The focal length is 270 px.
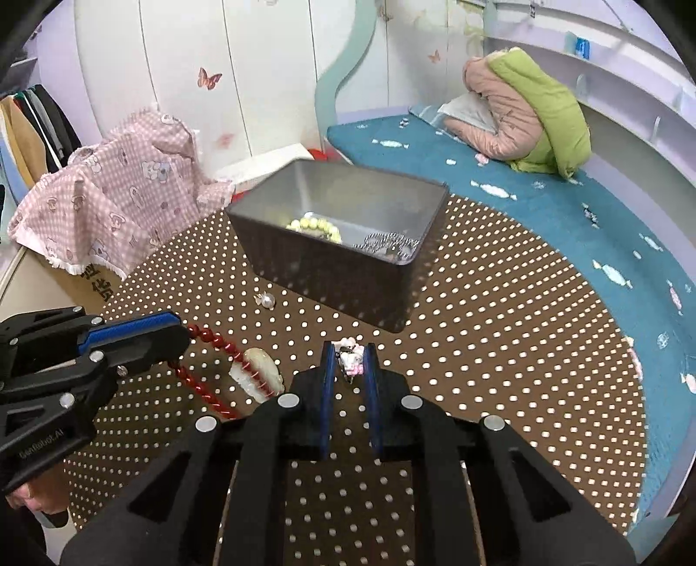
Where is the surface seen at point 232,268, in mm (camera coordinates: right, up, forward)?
(-110, 15, 241)

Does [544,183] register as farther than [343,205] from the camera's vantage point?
Yes

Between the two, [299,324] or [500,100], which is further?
[500,100]

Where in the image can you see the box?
[339, 244]

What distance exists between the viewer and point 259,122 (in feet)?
3.69

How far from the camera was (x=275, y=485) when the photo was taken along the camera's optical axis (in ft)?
0.16

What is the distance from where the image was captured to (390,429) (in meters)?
0.07

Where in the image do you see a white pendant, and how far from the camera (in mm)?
(260, 358), 167 mm

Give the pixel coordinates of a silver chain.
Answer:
(389, 244)

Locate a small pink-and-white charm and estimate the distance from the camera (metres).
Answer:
(352,362), 0.124 metres

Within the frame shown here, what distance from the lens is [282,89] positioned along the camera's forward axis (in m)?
1.04

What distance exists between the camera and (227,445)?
6.2 centimetres

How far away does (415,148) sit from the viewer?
3.363 feet

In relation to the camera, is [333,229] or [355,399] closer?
[355,399]

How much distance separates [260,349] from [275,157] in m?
1.23

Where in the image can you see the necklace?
(218,344)

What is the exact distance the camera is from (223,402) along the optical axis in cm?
15.7

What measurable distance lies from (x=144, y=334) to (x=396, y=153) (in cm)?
109.7

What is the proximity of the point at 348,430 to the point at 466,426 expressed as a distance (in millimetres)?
91

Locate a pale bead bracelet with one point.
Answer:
(315, 226)

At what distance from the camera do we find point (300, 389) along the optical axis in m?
0.09

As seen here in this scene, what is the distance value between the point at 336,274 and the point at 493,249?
158 mm

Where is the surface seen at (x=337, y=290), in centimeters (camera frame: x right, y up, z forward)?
(-0.6, -0.4, 17.8)
